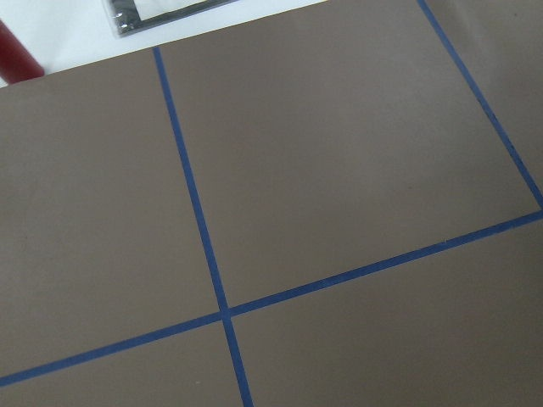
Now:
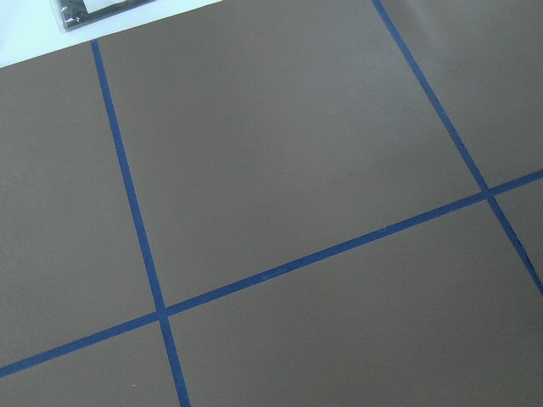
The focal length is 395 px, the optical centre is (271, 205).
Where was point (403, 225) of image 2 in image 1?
[463, 238]
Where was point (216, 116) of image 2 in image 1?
[278, 124]
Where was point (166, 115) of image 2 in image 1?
[229, 121]
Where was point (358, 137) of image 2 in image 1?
[417, 150]
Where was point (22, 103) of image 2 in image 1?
[88, 102]
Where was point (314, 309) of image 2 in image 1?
[376, 317]
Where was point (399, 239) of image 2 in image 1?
[459, 252]
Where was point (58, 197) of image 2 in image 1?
[122, 196]
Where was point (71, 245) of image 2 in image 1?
[136, 243]
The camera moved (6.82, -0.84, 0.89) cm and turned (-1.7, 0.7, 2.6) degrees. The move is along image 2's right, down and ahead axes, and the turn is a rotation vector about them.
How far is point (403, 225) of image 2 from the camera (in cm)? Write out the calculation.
In image 1: (463, 238)
Lens distortion: small
With the camera's turn undone = (463, 238) rotated by (1.7, -0.7, -2.6) degrees = (458, 218)
Shift in x = 458 - 403 = 55 px
Pixels from centre = 458 - 271 = 187 px
Depth = (focal length * move right - pixels from centre * move ahead) / shift = (395 * 6.82 - 187 * 0.89) / 55 = (2693.9 - 166.43) / 55 = 2527.47 / 55 = 46.0 cm
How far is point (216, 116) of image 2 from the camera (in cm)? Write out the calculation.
In image 1: (278, 124)
Lens distortion: small
With the camera's turn undone = (278, 124) rotated by (1.7, -0.7, -2.6) degrees = (269, 112)
Shift in x = 269 - 216 = 53 px
Pixels from centre = 269 - 271 = -2 px
Depth = (focal length * move right - pixels from centre * move ahead) / shift = (395 * 6.82 - (-2) * 0.89) / 53 = (2693.9 - (-1.78)) / 53 = 2695.68 / 53 = 50.9 cm
